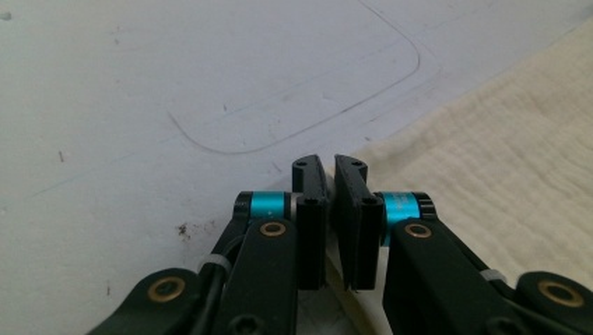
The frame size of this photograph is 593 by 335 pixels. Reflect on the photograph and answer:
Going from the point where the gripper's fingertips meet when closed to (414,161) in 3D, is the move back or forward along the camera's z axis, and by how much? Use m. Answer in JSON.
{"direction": "forward", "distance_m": 0.022}

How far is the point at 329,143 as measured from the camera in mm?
136

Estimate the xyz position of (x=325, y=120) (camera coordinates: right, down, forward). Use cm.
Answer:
(1.3, -2.2, 14.3)

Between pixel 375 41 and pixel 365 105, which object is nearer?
pixel 365 105

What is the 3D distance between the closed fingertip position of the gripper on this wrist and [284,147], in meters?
0.029

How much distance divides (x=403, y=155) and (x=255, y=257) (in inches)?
3.84

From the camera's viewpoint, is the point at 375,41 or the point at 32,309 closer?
the point at 32,309

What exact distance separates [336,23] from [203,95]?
100 millimetres

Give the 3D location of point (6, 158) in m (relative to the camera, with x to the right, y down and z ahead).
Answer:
(-0.110, -0.003, 0.114)

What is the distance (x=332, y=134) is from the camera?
0.454 feet

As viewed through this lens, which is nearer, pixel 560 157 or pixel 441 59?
pixel 560 157

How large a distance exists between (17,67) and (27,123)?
1.46 inches

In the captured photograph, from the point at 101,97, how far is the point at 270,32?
0.095 metres

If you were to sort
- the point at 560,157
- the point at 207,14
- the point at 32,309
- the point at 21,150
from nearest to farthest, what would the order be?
the point at 32,309
the point at 21,150
the point at 560,157
the point at 207,14

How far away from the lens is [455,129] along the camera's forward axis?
0.150m

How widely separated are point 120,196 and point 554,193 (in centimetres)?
18.1

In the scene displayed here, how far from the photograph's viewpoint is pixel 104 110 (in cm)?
13.1

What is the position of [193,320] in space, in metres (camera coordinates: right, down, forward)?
(-0.018, 0.027, 0.053)

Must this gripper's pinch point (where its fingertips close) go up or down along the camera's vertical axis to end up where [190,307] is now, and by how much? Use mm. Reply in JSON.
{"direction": "down", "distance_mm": 17}

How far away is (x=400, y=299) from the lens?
0.223 feet

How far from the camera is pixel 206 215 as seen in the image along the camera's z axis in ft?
0.362

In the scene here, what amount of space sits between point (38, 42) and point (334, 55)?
0.497ft

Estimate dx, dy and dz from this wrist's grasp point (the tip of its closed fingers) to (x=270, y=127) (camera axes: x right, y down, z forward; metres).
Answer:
(-0.021, -0.025, 0.023)

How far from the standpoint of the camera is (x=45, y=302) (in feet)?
0.295

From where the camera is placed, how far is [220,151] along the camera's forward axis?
12.7 cm

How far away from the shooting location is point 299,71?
16.0 cm

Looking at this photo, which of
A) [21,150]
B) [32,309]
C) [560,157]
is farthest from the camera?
[560,157]
